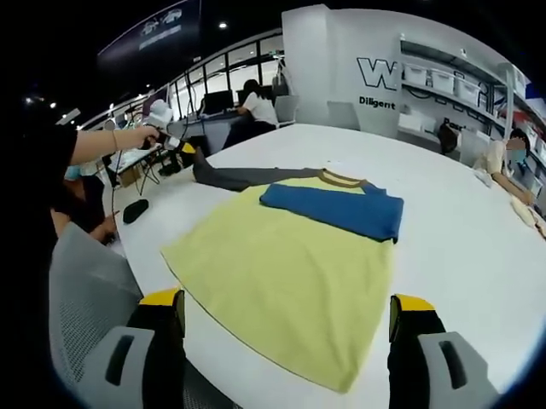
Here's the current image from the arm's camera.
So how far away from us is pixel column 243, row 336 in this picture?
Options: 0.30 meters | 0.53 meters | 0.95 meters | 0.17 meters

0.17 meters

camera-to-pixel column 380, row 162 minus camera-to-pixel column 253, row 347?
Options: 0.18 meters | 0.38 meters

0.38 meters

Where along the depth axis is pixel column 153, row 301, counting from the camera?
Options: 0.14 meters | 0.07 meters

0.07 meters

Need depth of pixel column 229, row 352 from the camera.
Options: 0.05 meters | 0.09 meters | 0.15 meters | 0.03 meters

0.15 meters

